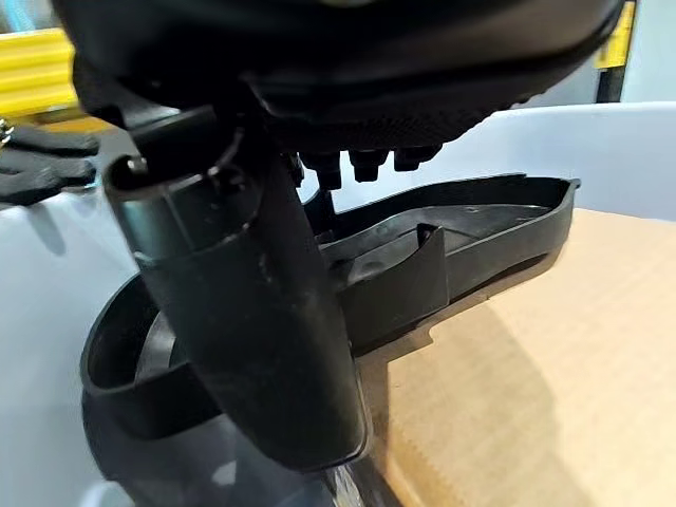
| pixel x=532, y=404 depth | 0.099 m |
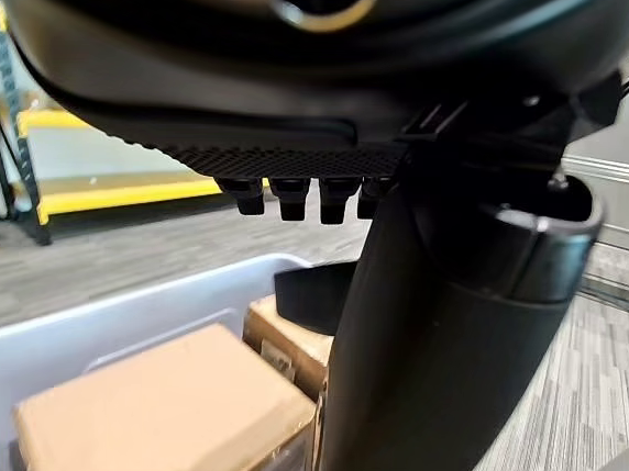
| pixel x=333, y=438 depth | 0.084 m |
